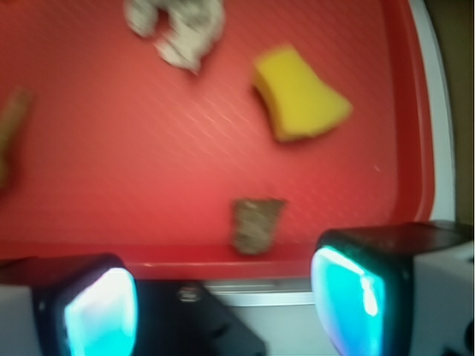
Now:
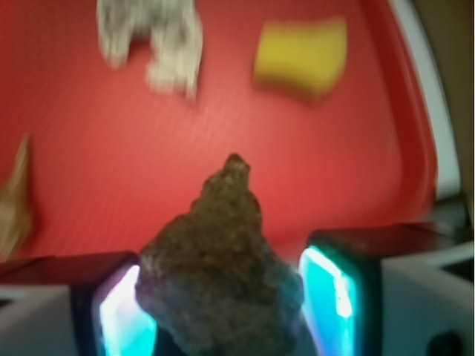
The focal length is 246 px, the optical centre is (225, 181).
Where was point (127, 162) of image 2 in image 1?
[117, 128]
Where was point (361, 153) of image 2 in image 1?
[365, 167]
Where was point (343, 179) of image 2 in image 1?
[342, 191]
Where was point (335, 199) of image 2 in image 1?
[330, 209]
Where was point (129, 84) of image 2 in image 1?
[137, 48]
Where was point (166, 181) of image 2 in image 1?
[155, 156]
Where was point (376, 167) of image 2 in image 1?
[379, 184]
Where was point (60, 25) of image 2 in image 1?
out of view
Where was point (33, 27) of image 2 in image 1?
out of view
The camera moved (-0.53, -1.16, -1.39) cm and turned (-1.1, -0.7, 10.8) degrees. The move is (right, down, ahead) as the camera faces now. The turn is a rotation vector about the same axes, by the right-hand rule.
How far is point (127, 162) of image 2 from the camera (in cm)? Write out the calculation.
In image 1: (117, 128)
Lens distortion: small
Corrected for the turn = (117, 128) rotated by (1.1, 0.7, -10.8) degrees = (112, 144)
Parallax in y = 144 - 162 = -18 px
Pixels from centre = 144 - 181 = -37 px
Depth = (focal length * move down - pixels from centre * move ahead) / parallax = (246 * (-1.16) - (-37) * (-1.39)) / (-18) = (-285.36 - 51.43) / (-18) = -336.79 / (-18) = 18.7 cm
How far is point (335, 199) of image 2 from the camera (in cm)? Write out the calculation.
In image 1: (330, 209)
Lens distortion: small
Corrected for the turn = (330, 209) rotated by (1.1, 0.7, -10.8) degrees = (336, 184)
Parallax in y = 184 - 199 = -15 px
Pixels from centre = 184 - 181 = 3 px
Depth = (focal length * move down - pixels from centre * move ahead) / parallax = (246 * (-1.16) - 3 * (-1.39)) / (-15) = (-285.36 - (-4.17)) / (-15) = -281.19 / (-15) = 18.7 cm
